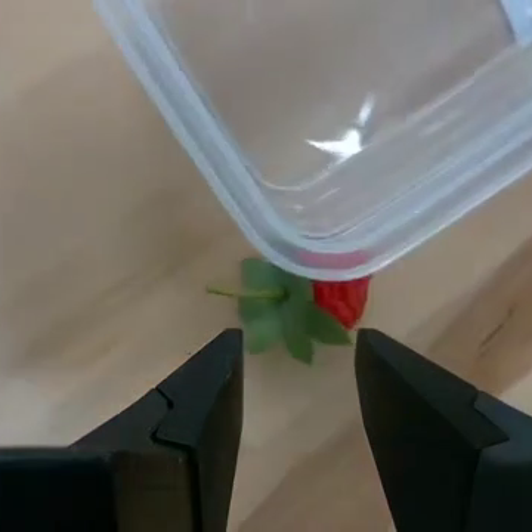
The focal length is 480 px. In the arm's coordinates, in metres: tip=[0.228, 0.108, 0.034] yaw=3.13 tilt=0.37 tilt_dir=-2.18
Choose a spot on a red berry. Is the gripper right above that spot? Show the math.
Red berry: pixel (339, 294)
Spot straight below the gripper: (264, 321)
Error right in the image ≈ 0.024 m
Error up in the image ≈ 0.008 m
Image right, in the arm's axes = (cos(yaw), sin(yaw)) = (cos(3.13), sin(3.13)) = (-1.000, 0.012)
Image up, in the arm's axes = (-sin(yaw), cos(yaw)) = (-0.012, -1.000)
Move = error right × image right + error up × image up = 0.024 × (-1.000, 0.012) + 0.008 × (-0.012, -1.000) = (-0.024, -0.008) m
Goal = tip + move = (0.228, 0.108) + (-0.024, -0.008) = (0.204, 0.100) m
Distance to move = √((-0.024)² + (-0.008)²) = 0.025 m
Lined up (within 0.02 m)? 0.025 ≥ 0.02, so no
